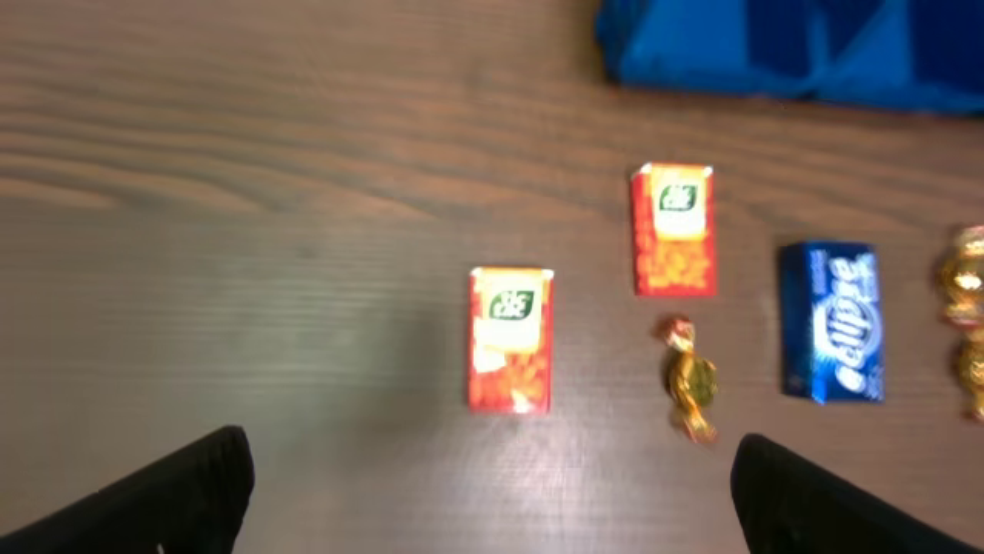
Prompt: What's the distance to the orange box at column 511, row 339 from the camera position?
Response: 22.0 centimeters

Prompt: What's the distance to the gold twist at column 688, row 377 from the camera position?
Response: 23.2 centimeters

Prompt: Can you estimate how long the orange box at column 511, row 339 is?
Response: 6.4 centimeters

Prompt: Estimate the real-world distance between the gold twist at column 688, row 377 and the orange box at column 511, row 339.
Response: 8.7 centimeters

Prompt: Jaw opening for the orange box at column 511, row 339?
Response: 3.7 centimeters

